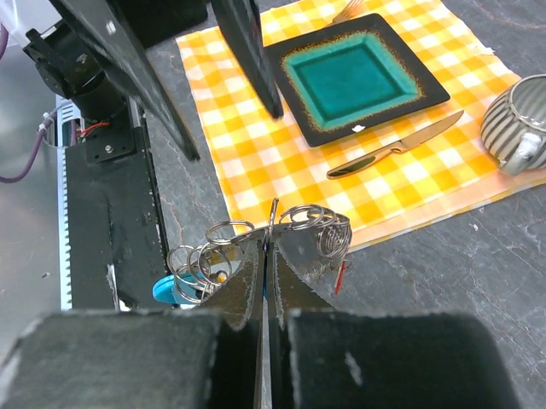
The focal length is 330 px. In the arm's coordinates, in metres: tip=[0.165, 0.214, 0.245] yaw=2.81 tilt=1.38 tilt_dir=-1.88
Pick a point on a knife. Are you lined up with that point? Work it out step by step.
Knife: pixel (425, 134)
Spot straight below the gripper: (285, 332)
Error right in the picture ≈ 0.192 m
Error up in the picture ≈ 0.243 m
Picture right, in the arm's axes = (cos(yaw), sin(yaw)) = (cos(2.81), sin(2.81)) = (-0.946, 0.326)
Picture up, in the arm's axes = (-sin(yaw), cos(yaw)) = (-0.326, -0.946)
Move = error right · picture right + error up · picture up = 0.192 · (-0.946, 0.326) + 0.243 · (-0.326, -0.946) = (-0.261, -0.167) m
Target = tip + move = (0.165, 0.214) + (-0.261, -0.167) = (-0.096, 0.047) m
Distance to move = √((-0.261)² + (-0.167)²) = 0.310 m
Lined up (within 0.02 m)? 0.310 ≥ 0.02, so no
